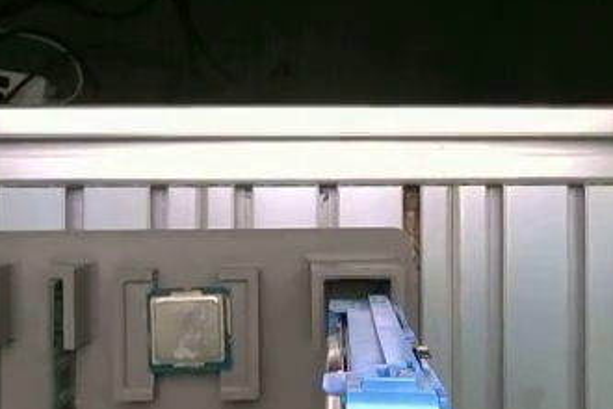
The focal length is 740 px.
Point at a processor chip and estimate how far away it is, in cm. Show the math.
Location: (188, 318)
Edge pixels: (188, 290), (188, 370)
Size in the image = 370 - 290 = 80 px
Real size: about 3.5 cm
Depth = focal length * real size / size in the image = 740 * 3.5 / 80 = 32.4 cm
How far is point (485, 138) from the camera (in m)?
0.35
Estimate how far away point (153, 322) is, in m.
0.33
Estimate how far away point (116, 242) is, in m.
0.33
